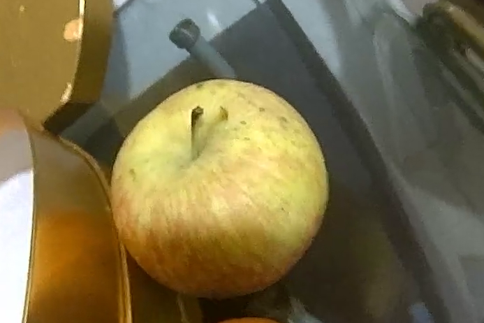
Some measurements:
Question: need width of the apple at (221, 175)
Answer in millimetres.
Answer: roughly 72 millimetres

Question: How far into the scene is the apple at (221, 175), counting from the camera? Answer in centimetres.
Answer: It's 15.6 centimetres away.

